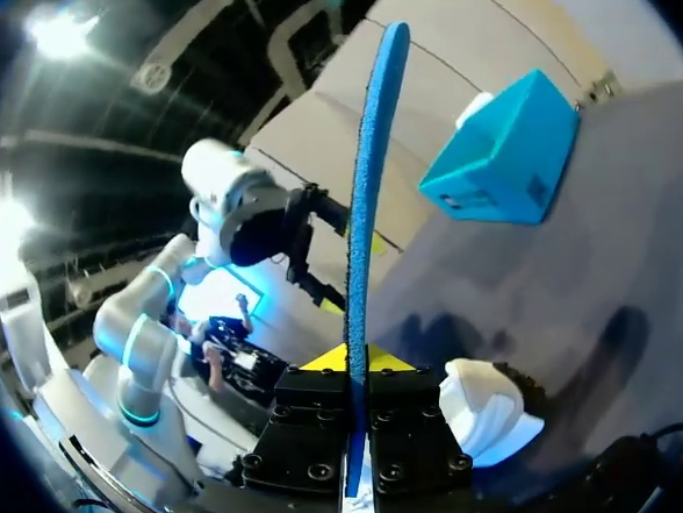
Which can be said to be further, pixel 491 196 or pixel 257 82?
pixel 257 82

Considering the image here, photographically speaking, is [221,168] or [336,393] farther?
[221,168]

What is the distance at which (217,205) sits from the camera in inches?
11.92

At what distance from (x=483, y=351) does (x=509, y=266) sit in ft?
0.48

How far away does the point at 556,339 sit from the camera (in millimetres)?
178

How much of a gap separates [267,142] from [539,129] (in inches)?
65.11

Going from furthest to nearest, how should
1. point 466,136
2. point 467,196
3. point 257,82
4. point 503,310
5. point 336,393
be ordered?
point 257,82, point 466,136, point 467,196, point 503,310, point 336,393

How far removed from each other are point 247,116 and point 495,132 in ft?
17.67

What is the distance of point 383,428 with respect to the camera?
0.06 m

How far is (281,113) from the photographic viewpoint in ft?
5.25

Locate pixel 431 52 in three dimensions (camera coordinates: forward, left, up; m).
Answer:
(1.311, -0.662, 1.585)

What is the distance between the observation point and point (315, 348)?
204.1 cm

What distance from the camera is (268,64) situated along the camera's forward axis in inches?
147.03

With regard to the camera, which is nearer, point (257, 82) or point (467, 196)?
point (467, 196)

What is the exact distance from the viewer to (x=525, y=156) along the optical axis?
0.28 m

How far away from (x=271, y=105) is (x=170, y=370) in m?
5.70

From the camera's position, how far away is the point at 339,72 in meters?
1.56

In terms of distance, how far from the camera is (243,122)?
176.97 inches

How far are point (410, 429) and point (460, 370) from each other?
130mm

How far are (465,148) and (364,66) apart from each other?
4.846ft

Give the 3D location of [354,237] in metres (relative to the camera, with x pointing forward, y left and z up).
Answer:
(0.079, -0.004, 0.006)

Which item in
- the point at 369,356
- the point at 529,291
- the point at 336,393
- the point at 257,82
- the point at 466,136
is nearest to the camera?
the point at 336,393

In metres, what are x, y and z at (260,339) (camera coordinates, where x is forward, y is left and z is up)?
(1.955, 0.705, -0.709)
